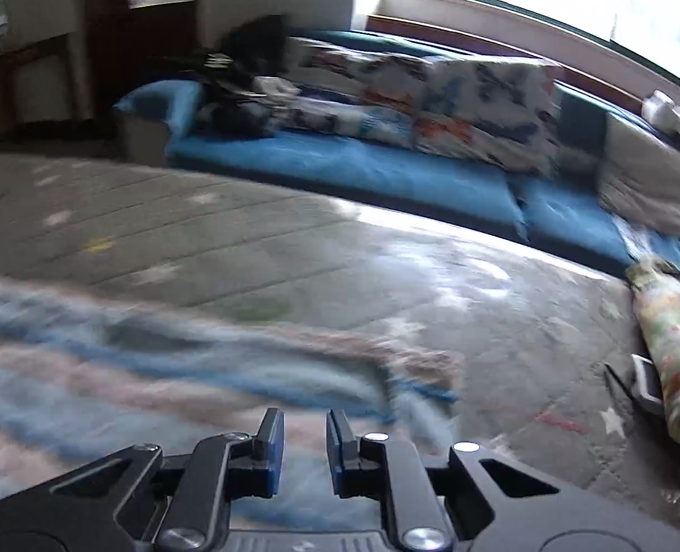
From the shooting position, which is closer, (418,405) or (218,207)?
(418,405)

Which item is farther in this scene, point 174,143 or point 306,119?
point 306,119

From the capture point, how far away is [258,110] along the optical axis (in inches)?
51.20

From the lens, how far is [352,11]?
1.579 metres

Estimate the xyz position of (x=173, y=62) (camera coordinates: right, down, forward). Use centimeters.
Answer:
(-60.3, -82.6, 132.7)

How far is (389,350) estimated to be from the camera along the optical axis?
0.239 meters

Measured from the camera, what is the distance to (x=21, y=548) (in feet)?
0.122

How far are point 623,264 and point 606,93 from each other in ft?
3.787

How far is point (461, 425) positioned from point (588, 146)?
1.742 metres

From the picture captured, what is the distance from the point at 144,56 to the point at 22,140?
1.240 metres

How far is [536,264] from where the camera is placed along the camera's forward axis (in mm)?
347

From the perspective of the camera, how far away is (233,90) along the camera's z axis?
1300 millimetres

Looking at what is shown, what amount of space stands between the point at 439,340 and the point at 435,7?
2346 mm

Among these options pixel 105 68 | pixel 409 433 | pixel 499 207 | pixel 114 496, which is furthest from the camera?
pixel 105 68

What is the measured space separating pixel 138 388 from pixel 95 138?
270.0 centimetres

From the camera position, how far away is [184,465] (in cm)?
7.6

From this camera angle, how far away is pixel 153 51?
78.59 inches

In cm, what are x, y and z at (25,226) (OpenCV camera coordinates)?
(-30.0, -5.7, 31.5)

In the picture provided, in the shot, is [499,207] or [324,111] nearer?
[499,207]

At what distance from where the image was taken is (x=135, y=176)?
0.400 meters

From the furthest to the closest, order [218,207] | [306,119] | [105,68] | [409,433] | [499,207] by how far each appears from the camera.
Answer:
1. [105,68]
2. [306,119]
3. [499,207]
4. [218,207]
5. [409,433]

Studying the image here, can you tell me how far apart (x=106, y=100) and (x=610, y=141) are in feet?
9.054

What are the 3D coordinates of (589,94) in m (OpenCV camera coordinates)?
(1.161, -0.861, 1.529)
